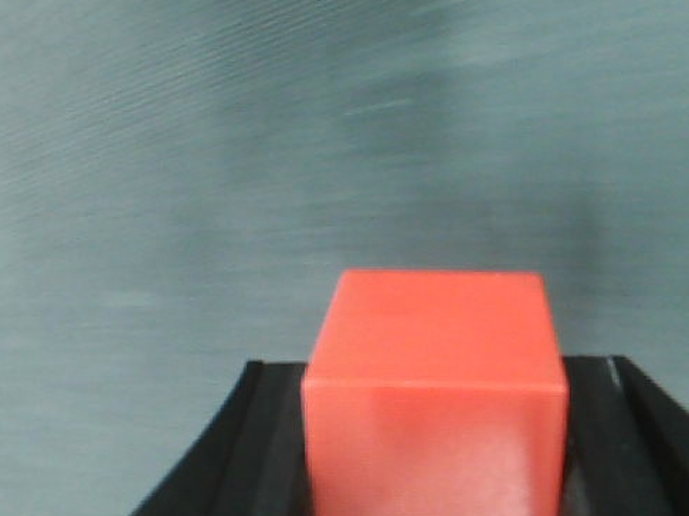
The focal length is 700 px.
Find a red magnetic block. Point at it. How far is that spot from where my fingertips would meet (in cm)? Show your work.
Where the fingertips would meet: pixel (429, 390), depth ≈ 12.0 cm
Red magnetic block: pixel (435, 382), depth ≈ 9.1 cm
Ahead = object depth - fingertip depth = 9.1 - 12.0 = -2.9 cm
Right of the fingertips ≈ 0.1 cm
Down from the fingertips ≈ -0.8 cm
Straight-line distance = √(ahead² + right² + down²) = √((-2.9)² + 0.1² + (-0.8)²) = 3.0 cm
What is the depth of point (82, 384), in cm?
17.2
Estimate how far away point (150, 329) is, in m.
0.167
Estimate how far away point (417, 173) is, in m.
0.157
